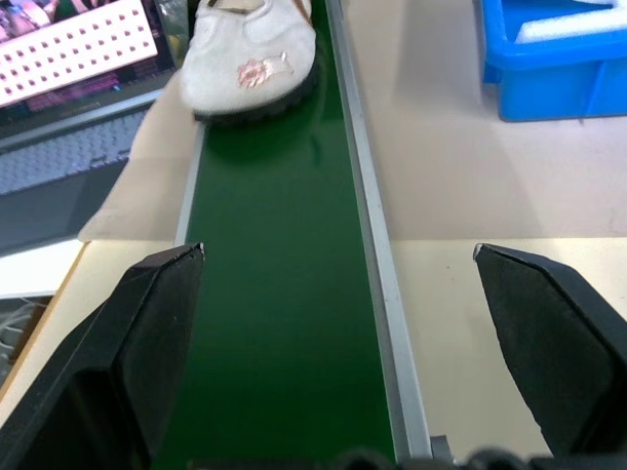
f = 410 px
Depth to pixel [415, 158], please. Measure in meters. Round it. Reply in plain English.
The distance between the lens and pixel [415, 158] is 0.27 meters.
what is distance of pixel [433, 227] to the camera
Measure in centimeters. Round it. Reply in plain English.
The camera sees pixel [433, 227] at a depth of 23 centimeters.
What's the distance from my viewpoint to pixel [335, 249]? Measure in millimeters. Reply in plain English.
The distance from the camera to pixel [335, 249] is 156 millimeters.
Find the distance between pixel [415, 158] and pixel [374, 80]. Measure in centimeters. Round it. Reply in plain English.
distance from pixel [415, 158] to pixel [374, 80] is roughly 10 centimeters
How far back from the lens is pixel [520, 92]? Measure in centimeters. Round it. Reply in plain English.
The distance from the camera to pixel [520, 92] is 25 centimeters.
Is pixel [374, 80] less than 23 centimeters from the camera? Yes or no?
No.
